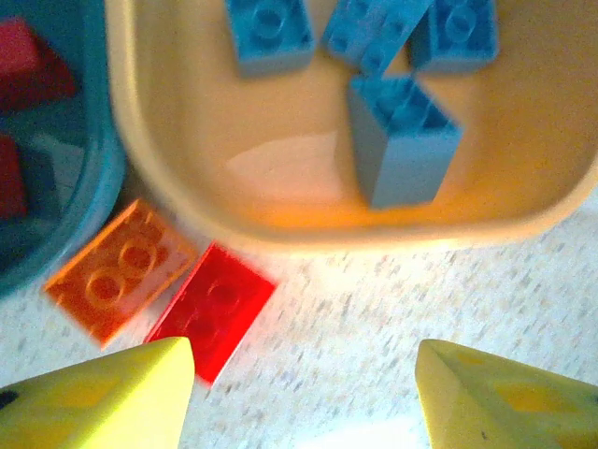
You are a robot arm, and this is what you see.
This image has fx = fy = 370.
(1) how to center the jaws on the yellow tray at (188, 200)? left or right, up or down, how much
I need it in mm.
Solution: Left by 32 mm, up by 34 mm
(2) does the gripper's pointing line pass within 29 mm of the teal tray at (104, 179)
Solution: Nope
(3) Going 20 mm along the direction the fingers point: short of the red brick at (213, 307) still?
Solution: Yep
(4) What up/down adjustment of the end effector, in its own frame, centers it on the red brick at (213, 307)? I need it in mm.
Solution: Down by 21 mm
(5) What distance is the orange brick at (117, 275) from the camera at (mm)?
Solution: 137 mm
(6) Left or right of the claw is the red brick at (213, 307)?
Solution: Left
